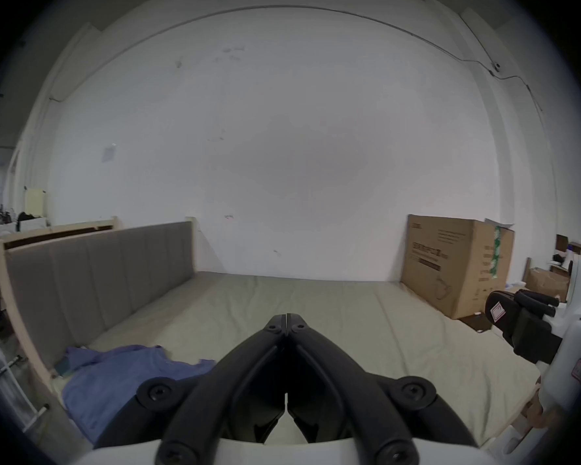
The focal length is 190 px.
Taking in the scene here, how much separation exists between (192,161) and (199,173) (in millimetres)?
112

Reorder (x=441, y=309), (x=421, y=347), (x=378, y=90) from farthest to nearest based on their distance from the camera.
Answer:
(x=378, y=90), (x=441, y=309), (x=421, y=347)

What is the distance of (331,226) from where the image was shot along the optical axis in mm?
1193

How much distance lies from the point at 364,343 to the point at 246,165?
115.9cm

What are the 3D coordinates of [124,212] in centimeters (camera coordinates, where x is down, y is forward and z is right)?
(-18.9, 115.6, -140.1)

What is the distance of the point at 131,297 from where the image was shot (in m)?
0.56

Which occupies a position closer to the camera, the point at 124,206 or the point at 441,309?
the point at 441,309

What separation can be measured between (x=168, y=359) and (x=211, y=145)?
1242mm

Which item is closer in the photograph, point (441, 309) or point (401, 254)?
point (441, 309)

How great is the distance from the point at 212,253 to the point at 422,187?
1609 millimetres

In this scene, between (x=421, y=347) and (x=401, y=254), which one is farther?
(x=401, y=254)

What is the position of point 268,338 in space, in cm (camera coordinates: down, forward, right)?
(5.1, 8.0, -1.0)

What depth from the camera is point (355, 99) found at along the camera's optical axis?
1.09 m

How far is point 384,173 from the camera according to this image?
1.15 meters

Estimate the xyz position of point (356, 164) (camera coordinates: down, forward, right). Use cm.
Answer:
(-45.6, 114.6, 43.8)

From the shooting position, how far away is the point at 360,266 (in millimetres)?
1222

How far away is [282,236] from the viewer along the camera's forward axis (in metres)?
1.20

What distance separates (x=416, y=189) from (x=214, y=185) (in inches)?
56.78

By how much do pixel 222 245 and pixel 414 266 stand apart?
1.31 metres

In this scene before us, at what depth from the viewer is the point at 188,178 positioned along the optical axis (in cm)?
114.6

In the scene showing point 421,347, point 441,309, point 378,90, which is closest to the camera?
point 421,347

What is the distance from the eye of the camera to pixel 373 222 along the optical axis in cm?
119.2

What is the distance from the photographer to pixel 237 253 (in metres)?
1.21
